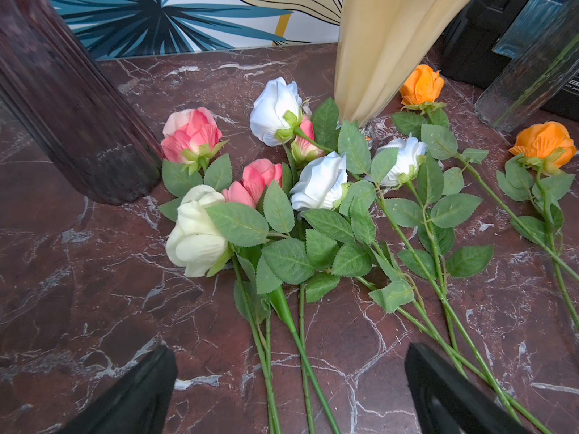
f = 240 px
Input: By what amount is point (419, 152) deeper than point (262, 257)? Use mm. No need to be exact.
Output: 79mm
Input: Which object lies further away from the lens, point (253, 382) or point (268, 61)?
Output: Point (268, 61)
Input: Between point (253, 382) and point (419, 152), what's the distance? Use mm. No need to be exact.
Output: 318mm
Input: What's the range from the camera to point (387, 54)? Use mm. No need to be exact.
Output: 228mm
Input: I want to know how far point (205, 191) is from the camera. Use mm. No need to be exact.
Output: 254mm
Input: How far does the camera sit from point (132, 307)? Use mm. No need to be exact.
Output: 255mm
